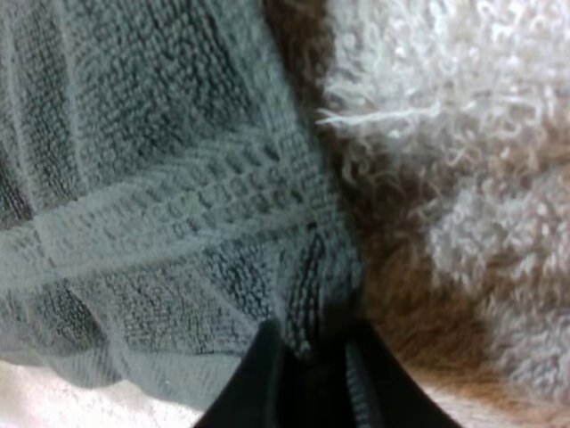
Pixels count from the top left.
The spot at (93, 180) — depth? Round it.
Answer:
0.17 m, roughly.
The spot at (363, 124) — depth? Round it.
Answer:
0.10 m, roughly.
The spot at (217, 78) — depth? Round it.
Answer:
0.12 m, roughly.
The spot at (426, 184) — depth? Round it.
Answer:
0.10 m, roughly.
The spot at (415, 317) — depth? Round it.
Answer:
0.11 m, roughly.
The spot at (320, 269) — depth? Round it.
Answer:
0.11 m, roughly.
